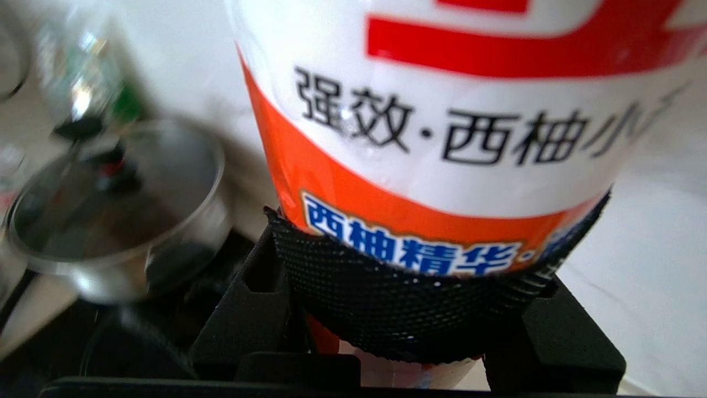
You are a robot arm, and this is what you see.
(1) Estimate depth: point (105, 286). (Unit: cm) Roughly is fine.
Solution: 46 cm, roughly.
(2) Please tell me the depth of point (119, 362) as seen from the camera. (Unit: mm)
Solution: I'd say 447 mm.
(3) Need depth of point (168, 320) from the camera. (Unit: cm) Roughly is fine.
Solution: Maybe 49 cm.
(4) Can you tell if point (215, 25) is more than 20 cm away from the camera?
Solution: Yes
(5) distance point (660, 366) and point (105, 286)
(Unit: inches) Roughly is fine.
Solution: 25 in or so.
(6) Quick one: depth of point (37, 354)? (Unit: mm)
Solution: Point (37, 354) sits about 459 mm away.
